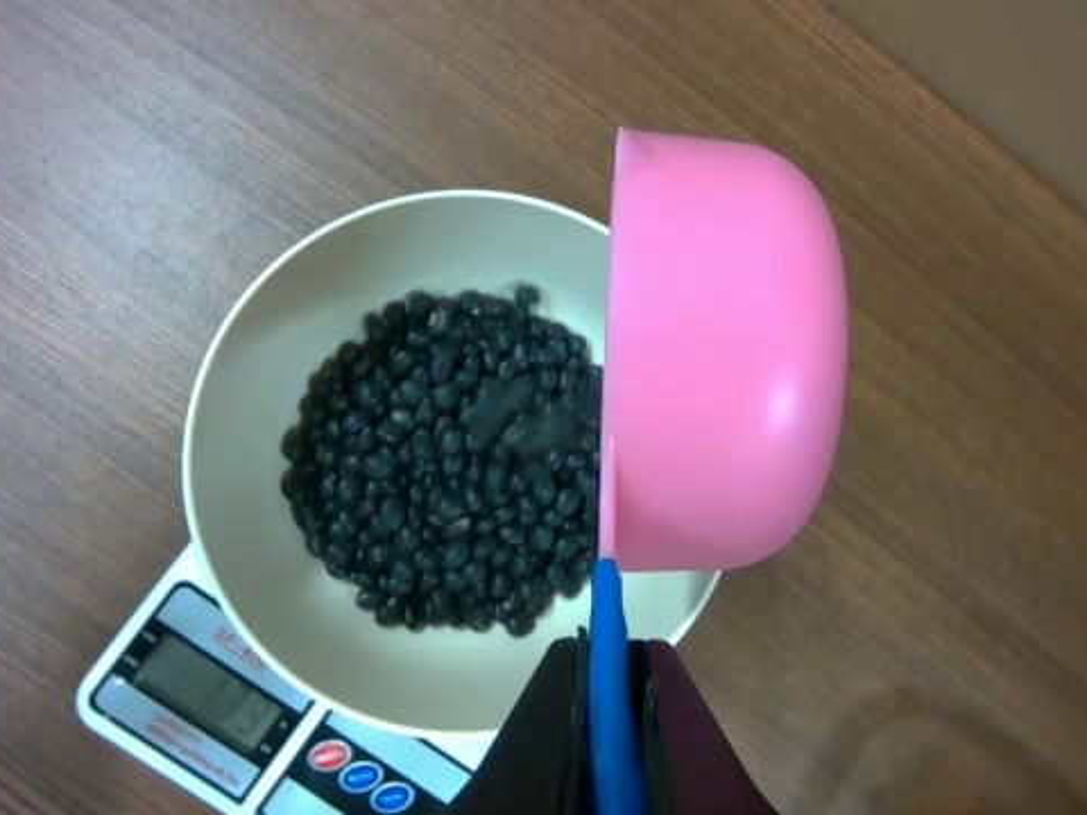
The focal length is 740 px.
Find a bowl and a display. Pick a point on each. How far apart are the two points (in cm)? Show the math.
Bowl: at (424, 682), depth ~ 23.9 cm
Display: at (177, 678), depth ~ 27.1 cm
Gap in the image plane ~ 10.1 cm
Depth gap = 27.1 - 23.9 = 3.2 cm
Straight-line distance = sqrt(gap in the image plane**2 + depth gap**2) = sqrt(10.1**2 + 3.2**2) = 10.6 cm
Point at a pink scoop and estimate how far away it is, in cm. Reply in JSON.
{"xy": [725, 372], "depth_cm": 10.7}
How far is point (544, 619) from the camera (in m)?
0.27
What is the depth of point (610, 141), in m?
0.36
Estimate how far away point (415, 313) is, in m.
0.27
